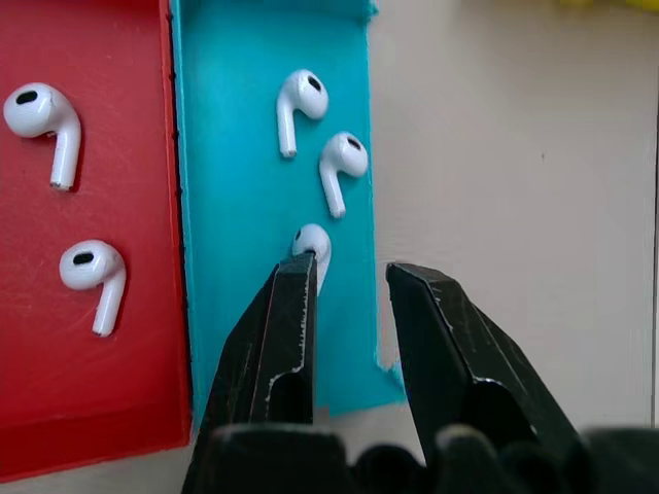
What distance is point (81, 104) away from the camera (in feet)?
0.45

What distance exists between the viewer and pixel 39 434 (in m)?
0.13

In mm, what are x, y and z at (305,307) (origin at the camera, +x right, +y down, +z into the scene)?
(-4, 11, 73)

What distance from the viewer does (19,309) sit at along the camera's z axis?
0.435 ft

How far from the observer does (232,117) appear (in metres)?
0.15

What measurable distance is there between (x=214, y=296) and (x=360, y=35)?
0.12 meters

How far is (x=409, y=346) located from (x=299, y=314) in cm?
2.8

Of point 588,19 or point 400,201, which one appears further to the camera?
point 588,19

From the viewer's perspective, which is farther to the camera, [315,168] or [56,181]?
[315,168]

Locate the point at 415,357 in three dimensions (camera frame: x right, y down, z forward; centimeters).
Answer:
(1.8, 2.2, 8.2)

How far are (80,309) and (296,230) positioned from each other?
8.0 centimetres

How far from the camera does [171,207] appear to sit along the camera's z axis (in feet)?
0.46

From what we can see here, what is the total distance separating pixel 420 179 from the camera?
0.606 ft

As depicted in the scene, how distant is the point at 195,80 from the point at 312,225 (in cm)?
6.7

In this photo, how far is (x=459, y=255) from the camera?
193 mm

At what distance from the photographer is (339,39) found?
167 mm

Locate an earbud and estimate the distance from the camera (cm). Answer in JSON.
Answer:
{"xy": [312, 244], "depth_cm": 15.4}

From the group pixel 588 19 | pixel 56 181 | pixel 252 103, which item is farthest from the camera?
pixel 588 19
